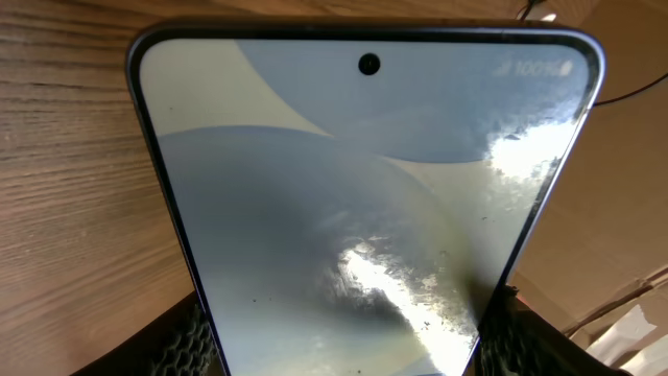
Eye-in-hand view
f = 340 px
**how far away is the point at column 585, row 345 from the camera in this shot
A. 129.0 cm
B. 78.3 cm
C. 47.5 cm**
B. 78.3 cm

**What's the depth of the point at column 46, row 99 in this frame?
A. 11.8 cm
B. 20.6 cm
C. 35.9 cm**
A. 11.8 cm

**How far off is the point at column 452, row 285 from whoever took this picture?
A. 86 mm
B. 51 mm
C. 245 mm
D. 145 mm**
A. 86 mm

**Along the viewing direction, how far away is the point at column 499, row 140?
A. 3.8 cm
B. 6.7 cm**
B. 6.7 cm

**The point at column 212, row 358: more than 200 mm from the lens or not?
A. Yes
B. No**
B. No

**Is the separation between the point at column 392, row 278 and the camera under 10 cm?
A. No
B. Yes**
B. Yes

